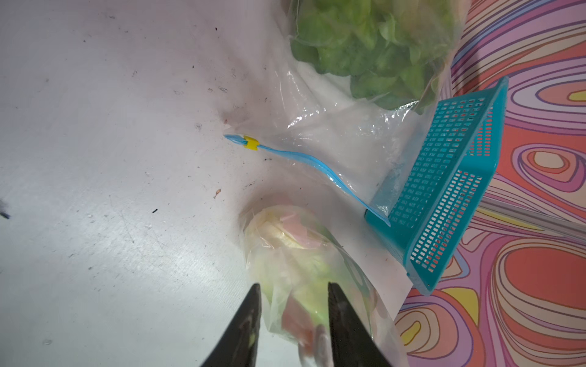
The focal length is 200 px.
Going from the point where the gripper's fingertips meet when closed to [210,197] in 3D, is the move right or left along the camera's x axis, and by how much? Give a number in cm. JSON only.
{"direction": "left", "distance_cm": 8.3}

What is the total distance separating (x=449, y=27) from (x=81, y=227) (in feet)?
1.161

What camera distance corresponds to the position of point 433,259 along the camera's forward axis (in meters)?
0.464

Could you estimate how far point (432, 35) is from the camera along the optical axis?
0.621 ft

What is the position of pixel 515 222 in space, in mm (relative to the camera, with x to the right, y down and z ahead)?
(753, 134, 697)

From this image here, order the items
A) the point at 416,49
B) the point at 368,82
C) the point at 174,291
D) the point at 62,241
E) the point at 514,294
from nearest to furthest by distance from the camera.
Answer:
the point at 62,241
the point at 416,49
the point at 174,291
the point at 368,82
the point at 514,294

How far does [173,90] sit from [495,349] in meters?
0.933

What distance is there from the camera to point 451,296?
68.6 cm

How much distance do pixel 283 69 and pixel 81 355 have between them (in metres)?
0.305

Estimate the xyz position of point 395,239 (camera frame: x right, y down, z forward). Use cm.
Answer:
(15.7, 8.5, 31.8)

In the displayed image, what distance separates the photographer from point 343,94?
0.272 metres

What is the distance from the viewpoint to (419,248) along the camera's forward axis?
487 millimetres

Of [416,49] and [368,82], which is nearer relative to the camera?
[416,49]

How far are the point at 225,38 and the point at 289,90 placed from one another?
0.248 ft

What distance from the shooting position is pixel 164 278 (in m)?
0.200

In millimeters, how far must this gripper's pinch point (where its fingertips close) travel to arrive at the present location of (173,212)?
147

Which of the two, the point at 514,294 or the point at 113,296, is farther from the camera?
the point at 514,294

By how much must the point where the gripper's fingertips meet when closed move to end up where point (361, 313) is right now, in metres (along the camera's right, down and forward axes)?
(0.041, 0.026, 0.030)

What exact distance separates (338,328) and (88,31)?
20.9 centimetres

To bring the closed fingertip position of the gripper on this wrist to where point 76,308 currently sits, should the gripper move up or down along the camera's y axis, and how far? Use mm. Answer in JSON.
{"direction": "down", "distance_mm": 46}

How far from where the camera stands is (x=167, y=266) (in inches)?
7.86

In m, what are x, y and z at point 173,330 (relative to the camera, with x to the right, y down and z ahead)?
(-0.131, 0.152, 0.222)

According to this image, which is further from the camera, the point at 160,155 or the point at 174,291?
the point at 174,291

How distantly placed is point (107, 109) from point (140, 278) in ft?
0.453

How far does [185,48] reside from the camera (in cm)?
16.0

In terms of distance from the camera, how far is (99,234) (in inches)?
6.35

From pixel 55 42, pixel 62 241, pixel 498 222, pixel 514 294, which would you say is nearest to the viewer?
pixel 55 42
